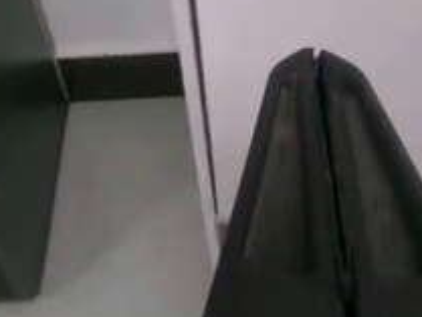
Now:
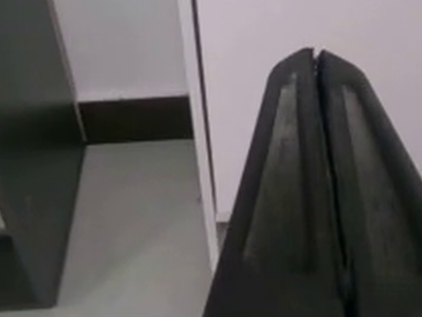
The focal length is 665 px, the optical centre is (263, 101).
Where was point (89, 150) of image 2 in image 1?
[73, 109]
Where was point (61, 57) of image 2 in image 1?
[35, 11]
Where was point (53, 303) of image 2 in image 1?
[35, 293]
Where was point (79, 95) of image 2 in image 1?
[58, 52]
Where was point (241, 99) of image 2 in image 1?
[250, 102]
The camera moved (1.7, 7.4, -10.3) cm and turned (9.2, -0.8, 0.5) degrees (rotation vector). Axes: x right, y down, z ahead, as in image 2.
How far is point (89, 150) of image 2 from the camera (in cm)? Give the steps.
In image 1: (73, 109)
Lens distortion: small
Without the rotation = (73, 109) rotated by (-9.2, 0.8, -0.5) degrees = (81, 218)
Disparity in y = 218 − 150 = 68 px
Pixels from centre = 218 − 101 = 117 px
Depth = (focal length × move down − pixels from centre × move ahead) ÷ disparity = (665 × 7.4 − 117 × (-10.3)) ÷ 68 = (4921 − (-1205.1)) ÷ 68 = 6126.1 ÷ 68 = 90.1 cm
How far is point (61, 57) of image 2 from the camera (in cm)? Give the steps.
In image 1: (35, 11)
Lens distortion: small
Without the rotation = (35, 11) rotated by (-9.2, 0.8, -0.5) degrees = (47, 120)
Disparity in y = 120 − 57 = 63 px
Pixels from centre = 120 − 101 = 19 px
Depth = (focal length × move down − pixels from centre × move ahead) ÷ disparity = (665 × 7.4 − 19 × (-10.3)) ÷ 63 = (4921 − (-195.7)) ÷ 63 = 5116.7 ÷ 63 = 81.2 cm
